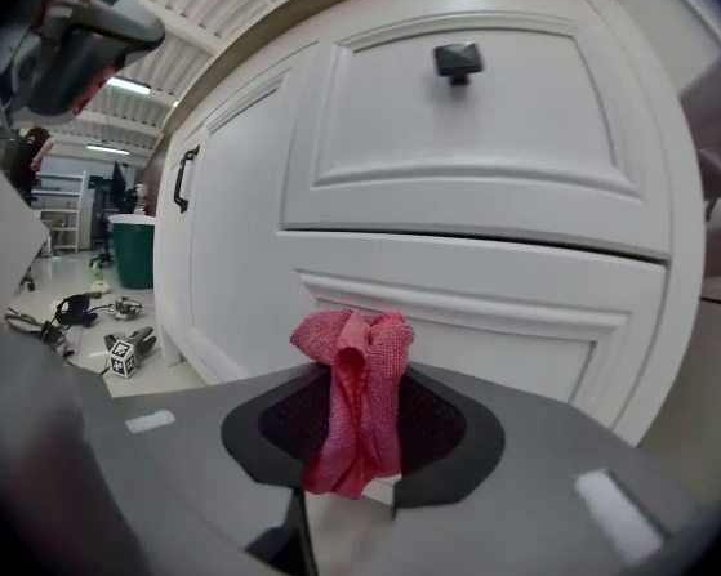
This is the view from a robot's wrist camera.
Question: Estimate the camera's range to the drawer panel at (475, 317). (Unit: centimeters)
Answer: Its depth is about 10.4 cm.

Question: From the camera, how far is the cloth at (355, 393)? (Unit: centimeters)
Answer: 9.6 cm from the camera.

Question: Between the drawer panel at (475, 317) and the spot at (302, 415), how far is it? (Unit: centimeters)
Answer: 10.5 cm

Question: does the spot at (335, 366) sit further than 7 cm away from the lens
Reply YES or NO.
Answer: YES.

